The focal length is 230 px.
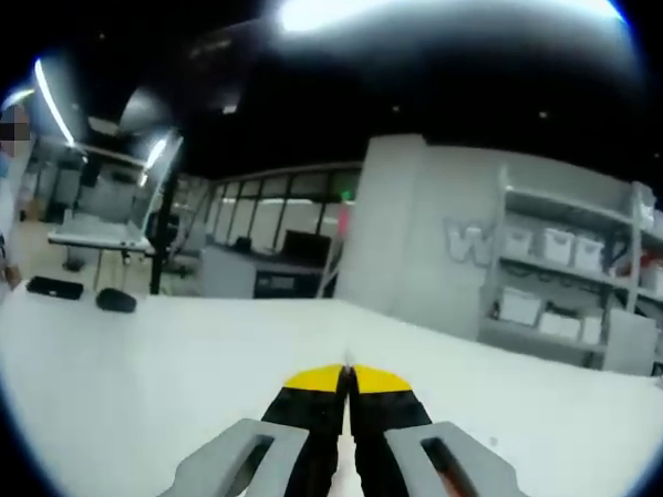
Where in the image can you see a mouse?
(115, 301)

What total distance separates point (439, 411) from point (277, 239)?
4268 mm

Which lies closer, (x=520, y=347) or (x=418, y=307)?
(x=520, y=347)

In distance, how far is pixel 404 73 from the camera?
1.752m

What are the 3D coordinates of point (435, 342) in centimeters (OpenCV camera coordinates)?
(33.0, 29.8, 65.2)

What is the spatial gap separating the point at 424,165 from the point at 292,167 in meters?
2.541

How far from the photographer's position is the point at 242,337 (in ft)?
1.407

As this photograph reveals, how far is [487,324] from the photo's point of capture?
5.310 ft

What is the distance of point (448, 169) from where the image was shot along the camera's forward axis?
2.564m

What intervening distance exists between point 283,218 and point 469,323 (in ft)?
11.712

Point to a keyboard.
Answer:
[54, 287]

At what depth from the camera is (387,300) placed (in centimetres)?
257.8

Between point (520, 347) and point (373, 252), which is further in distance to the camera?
point (373, 252)

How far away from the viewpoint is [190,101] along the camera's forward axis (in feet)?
1.289

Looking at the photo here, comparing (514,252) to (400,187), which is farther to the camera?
(400,187)

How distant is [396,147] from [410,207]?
888mm

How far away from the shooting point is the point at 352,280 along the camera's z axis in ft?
9.273

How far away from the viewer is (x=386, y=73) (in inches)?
71.95

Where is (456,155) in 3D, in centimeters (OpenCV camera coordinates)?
(158.7, -120.9, 253.1)
